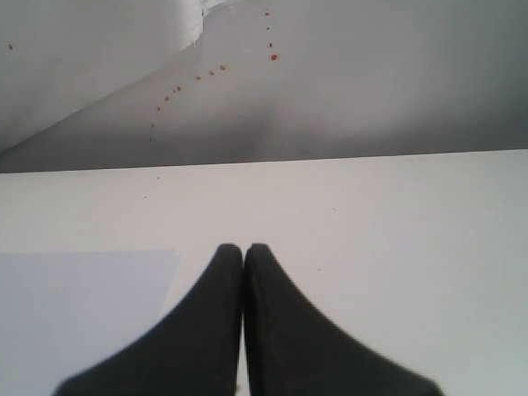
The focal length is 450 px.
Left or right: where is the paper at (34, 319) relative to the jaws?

left

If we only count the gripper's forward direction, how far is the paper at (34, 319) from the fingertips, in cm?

28.8 cm

